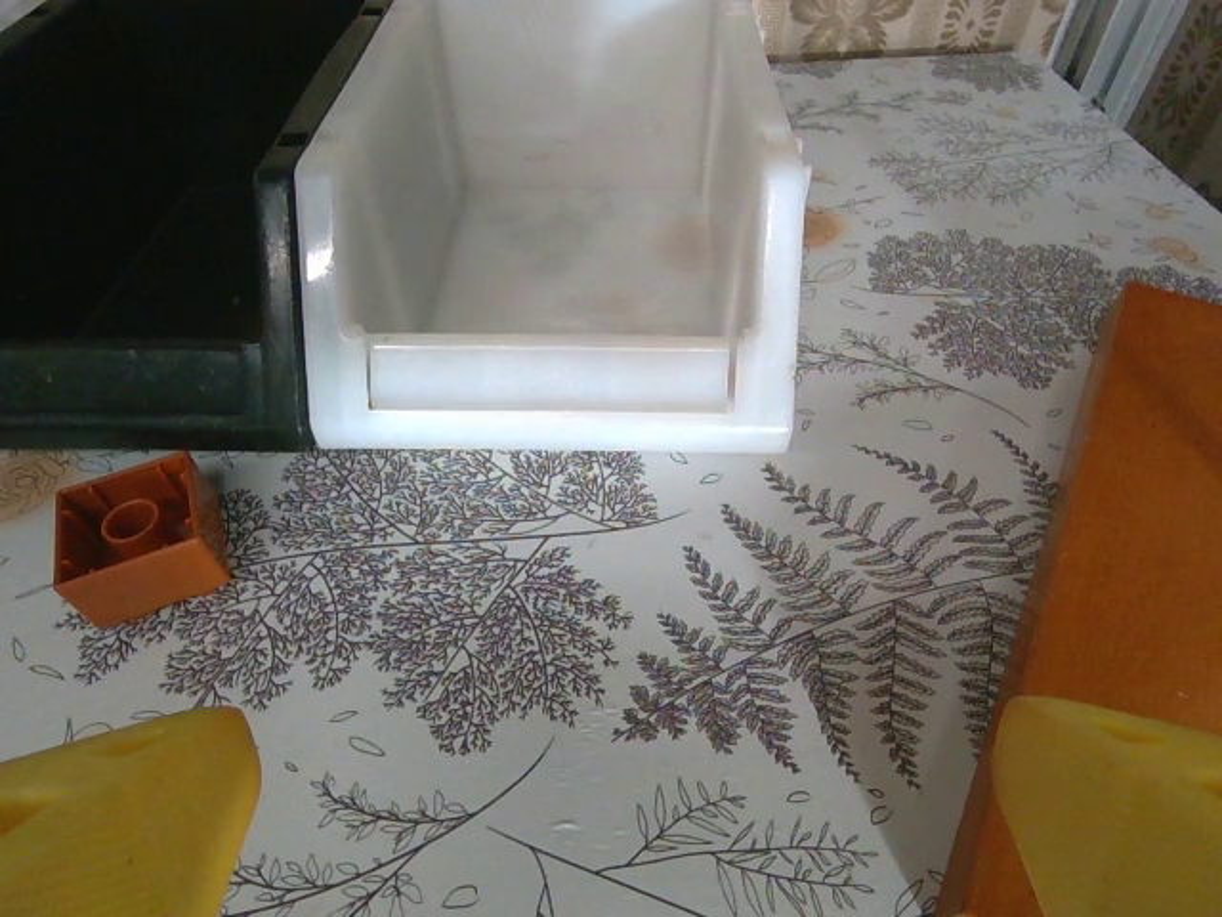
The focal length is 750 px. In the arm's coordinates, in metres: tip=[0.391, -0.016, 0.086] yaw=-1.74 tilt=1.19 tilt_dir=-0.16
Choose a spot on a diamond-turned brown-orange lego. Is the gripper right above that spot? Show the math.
Diamond-turned brown-orange lego: pixel (138, 530)
Where the gripper would land: (631, 889)
Error right in the image ≈ -0.122 m
Error up in the image ≈ 0.077 m
Image right, in the arm's axes = (cos(yaw), sin(yaw)) = (cos(-1.74), sin(-1.74)) = (-0.168, -0.986)
Image up, in the arm's axes = (-sin(yaw), cos(yaw)) = (0.986, -0.168)
Move = error right * image right + error up * image up = -0.122 * (-0.168, -0.986) + 0.077 * (0.986, -0.168) = (0.096, 0.107) m
New position = tip + move = (0.391, -0.016) + (0.096, 0.107) = (0.487, 0.091) m
Distance to move = sqrt(0.096^2 + 0.107^2) = 0.144 m
Lined up (within 0.02 m)? 0.144 >= 0.02, so no
